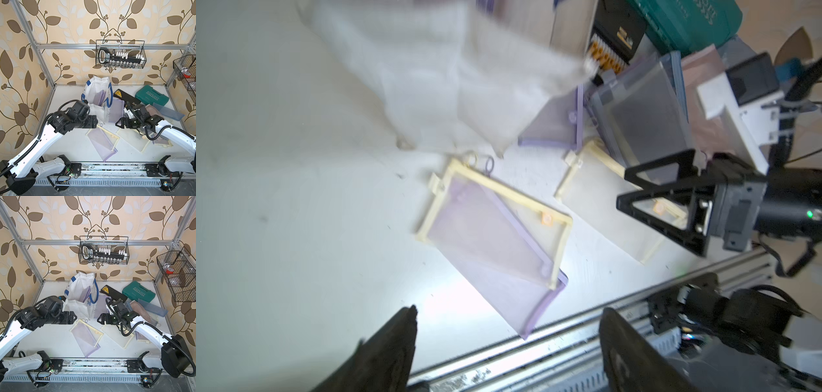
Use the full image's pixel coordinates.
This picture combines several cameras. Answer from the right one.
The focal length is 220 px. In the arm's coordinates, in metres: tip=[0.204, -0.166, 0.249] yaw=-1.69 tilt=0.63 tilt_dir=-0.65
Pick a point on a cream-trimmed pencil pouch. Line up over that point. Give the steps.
Cream-trimmed pencil pouch: at (493, 227)
Where the gripper would land: (450, 242)
Error right in the picture: about 0.066 m
Error up in the picture: about 0.020 m
Picture right, in the arm's axes = (cos(yaw), sin(yaw)) = (cos(-1.69), sin(-1.69)) = (-0.119, -0.993)
Picture up, in the arm's axes = (-sin(yaw), cos(yaw)) = (0.993, -0.119)
Move = error right * picture right + error up * picture up = 0.066 * (-0.119, -0.993) + 0.020 * (0.993, -0.119) = (0.012, -0.068) m
Target = tip + move = (0.204, -0.166) + (0.012, -0.068) = (0.216, -0.234) m
Length of the move = sqrt(0.012^2 + (-0.068)^2) = 0.069 m
Lined up to begin with (within 0.02 m)? 0.069 >= 0.02, so no
